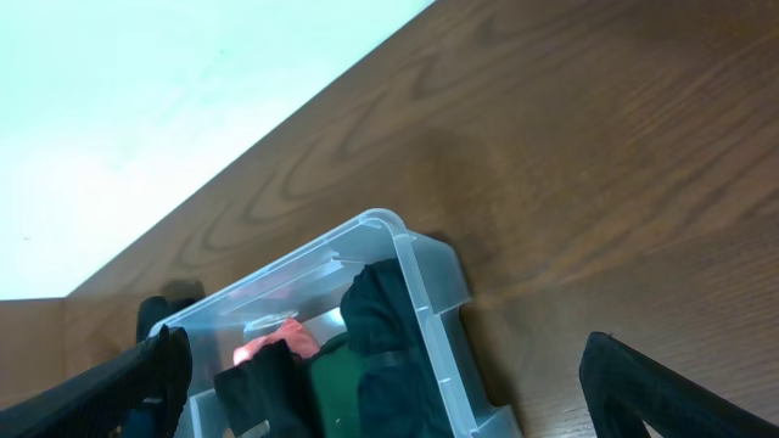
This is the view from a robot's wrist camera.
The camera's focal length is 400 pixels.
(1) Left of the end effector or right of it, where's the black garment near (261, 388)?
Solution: left
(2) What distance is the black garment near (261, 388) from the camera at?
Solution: 43 cm
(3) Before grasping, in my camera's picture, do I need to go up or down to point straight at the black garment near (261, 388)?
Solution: down
